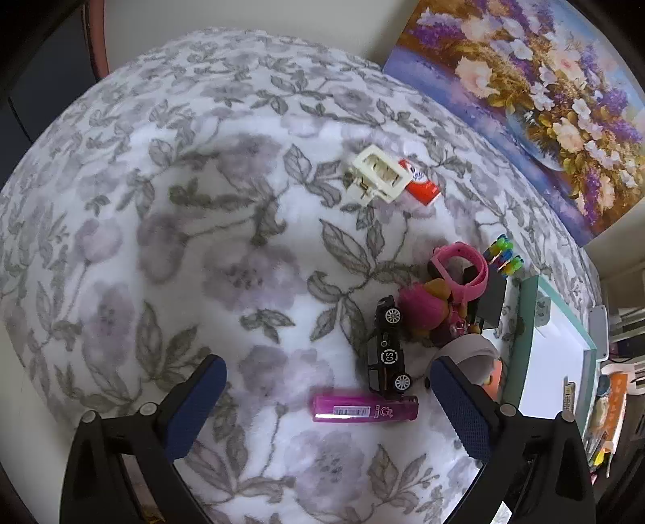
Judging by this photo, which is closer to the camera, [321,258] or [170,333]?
[170,333]

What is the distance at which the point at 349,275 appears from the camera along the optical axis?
189mm

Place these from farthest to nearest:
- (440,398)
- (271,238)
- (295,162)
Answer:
(295,162), (271,238), (440,398)

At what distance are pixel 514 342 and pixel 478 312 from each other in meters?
0.098

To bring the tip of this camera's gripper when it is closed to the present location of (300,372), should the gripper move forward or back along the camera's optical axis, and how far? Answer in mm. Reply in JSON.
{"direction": "forward", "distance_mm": 30}

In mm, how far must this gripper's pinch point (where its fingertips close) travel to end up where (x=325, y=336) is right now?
41

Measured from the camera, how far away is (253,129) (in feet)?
0.682

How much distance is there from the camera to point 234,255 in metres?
0.173

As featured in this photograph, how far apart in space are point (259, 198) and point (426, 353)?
0.617 feet

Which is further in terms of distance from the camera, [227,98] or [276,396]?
[227,98]

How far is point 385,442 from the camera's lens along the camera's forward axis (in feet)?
0.517

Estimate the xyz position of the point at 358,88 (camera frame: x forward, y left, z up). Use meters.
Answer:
(0.280, -0.047, 0.288)

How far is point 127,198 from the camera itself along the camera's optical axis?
16.1 centimetres

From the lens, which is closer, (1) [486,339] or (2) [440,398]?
(2) [440,398]

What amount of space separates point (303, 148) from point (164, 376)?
23.2 centimetres

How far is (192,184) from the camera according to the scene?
180 millimetres

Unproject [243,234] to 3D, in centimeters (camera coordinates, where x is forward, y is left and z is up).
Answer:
(17.9, 6.4, 3.8)

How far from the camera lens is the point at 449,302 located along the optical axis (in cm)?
17.6

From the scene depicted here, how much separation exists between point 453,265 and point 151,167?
1.016 feet

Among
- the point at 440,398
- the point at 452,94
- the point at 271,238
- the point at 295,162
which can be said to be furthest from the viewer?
the point at 452,94

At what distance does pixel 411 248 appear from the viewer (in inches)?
8.31

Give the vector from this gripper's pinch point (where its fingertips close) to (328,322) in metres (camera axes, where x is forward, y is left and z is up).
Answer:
(0.045, -0.001, 0.007)

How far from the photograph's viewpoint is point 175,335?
14.7 centimetres

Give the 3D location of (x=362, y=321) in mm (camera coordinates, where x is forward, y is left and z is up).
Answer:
(181, -26, -28)

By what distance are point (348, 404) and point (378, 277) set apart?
100mm

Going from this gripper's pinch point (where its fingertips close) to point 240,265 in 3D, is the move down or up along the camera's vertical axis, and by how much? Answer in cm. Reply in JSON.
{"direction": "up", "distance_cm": 4.8}

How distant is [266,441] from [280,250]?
0.455 feet
